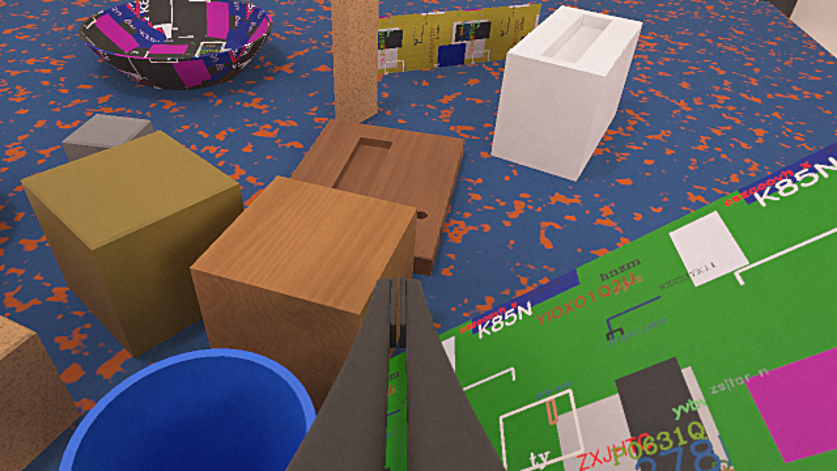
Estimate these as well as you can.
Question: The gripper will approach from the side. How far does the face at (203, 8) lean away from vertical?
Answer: approximately 33 degrees

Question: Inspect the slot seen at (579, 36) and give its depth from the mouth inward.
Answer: approximately 0.7 cm

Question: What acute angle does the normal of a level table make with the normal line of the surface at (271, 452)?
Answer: approximately 85 degrees

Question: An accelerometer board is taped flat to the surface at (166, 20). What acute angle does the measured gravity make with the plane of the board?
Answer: approximately 38 degrees

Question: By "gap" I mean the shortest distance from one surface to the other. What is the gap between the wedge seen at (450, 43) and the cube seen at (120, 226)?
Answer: approximately 17.3 cm

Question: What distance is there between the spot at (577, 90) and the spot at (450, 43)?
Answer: approximately 14.7 cm

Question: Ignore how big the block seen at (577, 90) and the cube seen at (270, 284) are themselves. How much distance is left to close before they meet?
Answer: approximately 12.5 cm

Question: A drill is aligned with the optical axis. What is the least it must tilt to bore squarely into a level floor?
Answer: approximately 51 degrees

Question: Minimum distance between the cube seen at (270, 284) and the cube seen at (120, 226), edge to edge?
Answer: approximately 1.0 cm

